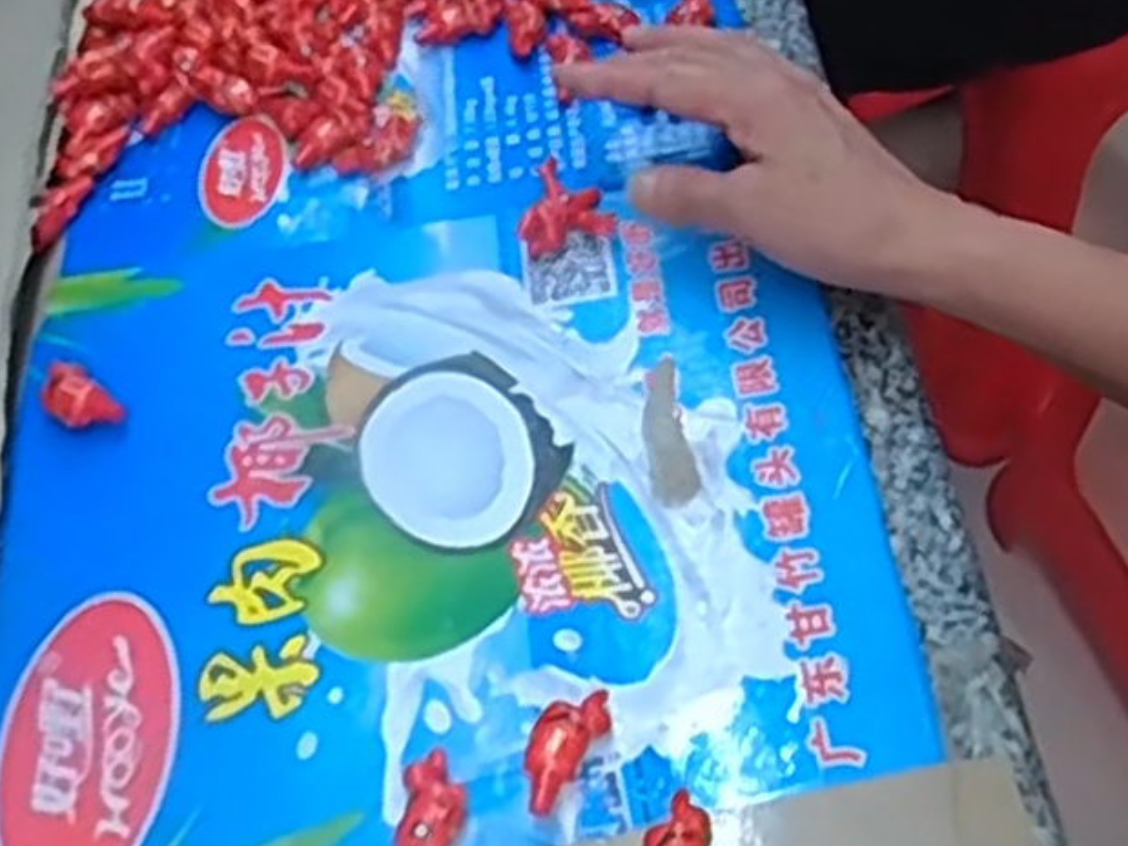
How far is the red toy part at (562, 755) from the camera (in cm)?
38.4
